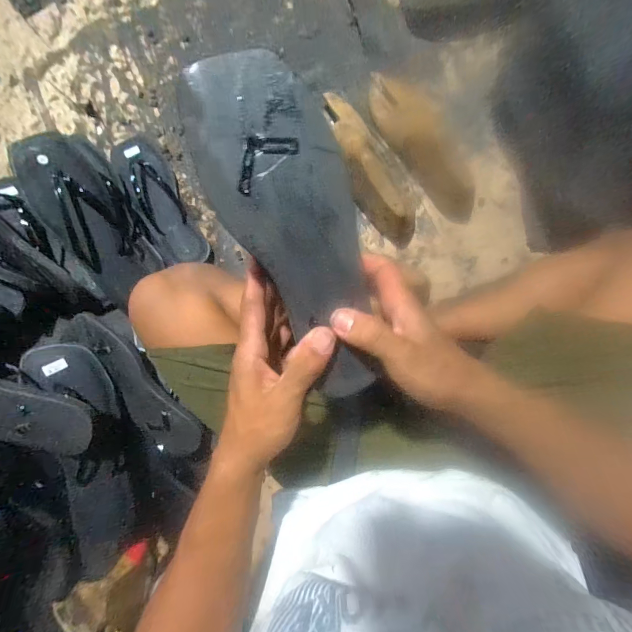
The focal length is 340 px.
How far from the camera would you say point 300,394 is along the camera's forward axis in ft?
0.80

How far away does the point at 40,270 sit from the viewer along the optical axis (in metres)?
0.45

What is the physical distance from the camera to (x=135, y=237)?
1.743ft

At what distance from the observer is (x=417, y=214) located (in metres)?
0.53

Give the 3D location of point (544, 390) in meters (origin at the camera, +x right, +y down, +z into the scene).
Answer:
(0.252, 0.082, 0.373)

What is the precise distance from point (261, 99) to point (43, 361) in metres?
0.40

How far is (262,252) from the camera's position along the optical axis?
228 millimetres

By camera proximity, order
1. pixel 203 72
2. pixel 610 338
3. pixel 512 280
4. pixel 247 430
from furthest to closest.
pixel 512 280 > pixel 610 338 > pixel 247 430 > pixel 203 72

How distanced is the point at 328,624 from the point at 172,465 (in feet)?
1.23

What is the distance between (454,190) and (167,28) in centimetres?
55.8

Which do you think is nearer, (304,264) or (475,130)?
(304,264)

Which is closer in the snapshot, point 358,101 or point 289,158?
point 289,158

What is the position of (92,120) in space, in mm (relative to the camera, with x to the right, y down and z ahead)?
(-399, -350, 605)

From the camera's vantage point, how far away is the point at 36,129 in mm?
622

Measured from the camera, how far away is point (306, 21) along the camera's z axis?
53.3cm

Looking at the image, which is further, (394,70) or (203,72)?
(394,70)

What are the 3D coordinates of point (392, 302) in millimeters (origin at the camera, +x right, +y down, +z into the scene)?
(61, -11, 272)

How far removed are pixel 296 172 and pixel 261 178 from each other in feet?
0.07

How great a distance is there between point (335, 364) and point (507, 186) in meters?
0.41

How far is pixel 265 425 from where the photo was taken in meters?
0.24

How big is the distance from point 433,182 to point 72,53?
2.237ft

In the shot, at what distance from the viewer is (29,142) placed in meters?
0.44

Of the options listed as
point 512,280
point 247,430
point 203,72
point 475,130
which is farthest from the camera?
point 475,130
